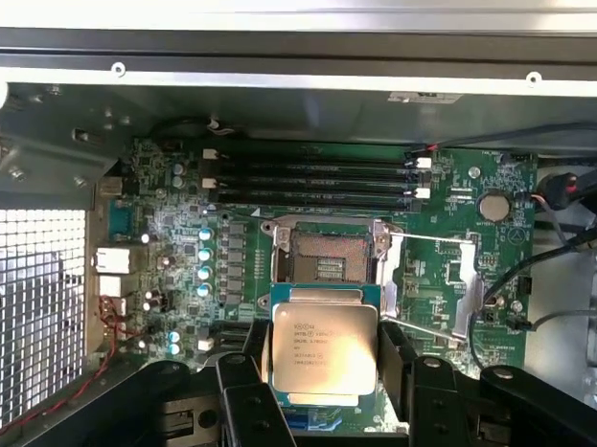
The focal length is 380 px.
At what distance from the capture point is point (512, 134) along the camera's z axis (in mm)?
224

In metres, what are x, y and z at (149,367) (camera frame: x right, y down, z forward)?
(-0.041, 0.039, 0.102)

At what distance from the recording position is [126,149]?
287 millimetres

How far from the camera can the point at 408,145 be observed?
0.270 metres

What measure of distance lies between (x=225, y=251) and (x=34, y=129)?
0.147m

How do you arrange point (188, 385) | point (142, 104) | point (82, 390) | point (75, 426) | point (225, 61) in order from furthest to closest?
1. point (82, 390)
2. point (142, 104)
3. point (225, 61)
4. point (188, 385)
5. point (75, 426)

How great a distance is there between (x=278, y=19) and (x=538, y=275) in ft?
0.884

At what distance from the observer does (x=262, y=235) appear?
0.282 metres

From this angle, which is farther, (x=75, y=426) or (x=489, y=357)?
(x=489, y=357)

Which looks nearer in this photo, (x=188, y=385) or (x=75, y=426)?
(x=75, y=426)

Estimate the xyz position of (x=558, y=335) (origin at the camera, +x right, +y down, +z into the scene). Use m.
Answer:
(0.198, 0.086, 0.286)

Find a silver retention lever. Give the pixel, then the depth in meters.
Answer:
(467, 290), 0.225 meters

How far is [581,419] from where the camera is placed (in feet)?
0.260

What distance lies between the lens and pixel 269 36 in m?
0.124

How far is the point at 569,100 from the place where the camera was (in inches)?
6.29

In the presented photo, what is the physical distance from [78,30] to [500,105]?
175mm

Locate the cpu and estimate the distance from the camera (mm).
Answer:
(322, 346), 138 mm

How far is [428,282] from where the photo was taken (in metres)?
0.276

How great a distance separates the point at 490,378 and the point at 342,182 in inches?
7.61
